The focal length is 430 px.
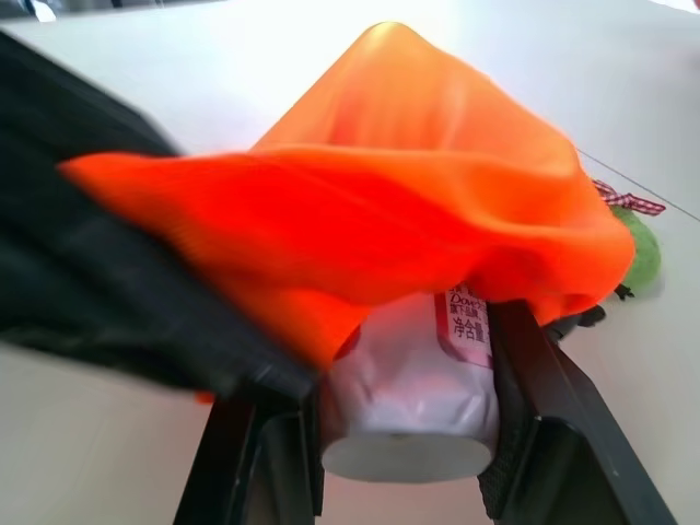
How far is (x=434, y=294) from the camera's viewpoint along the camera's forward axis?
69 mm

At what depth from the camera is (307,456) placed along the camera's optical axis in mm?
63

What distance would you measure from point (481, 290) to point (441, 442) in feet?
0.083

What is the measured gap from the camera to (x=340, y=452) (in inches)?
2.53

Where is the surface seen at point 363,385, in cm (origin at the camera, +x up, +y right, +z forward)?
(-1.8, 0.3, 6.1)

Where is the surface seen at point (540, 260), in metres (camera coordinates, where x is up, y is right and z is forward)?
(0.000, 0.031, 0.067)

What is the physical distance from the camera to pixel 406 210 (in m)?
0.055

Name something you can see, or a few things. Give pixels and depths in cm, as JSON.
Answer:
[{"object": "white tube", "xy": [410, 406], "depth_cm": 6.0}]

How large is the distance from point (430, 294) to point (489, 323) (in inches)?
0.44

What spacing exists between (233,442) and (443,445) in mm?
29

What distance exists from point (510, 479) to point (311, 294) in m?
0.040

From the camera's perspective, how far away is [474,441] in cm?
6.1

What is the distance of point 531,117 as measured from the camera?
86 mm

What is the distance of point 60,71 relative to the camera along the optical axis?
0.198 ft

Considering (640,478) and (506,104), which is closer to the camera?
(640,478)

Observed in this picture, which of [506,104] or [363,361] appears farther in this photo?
[506,104]

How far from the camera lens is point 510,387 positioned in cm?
6.2
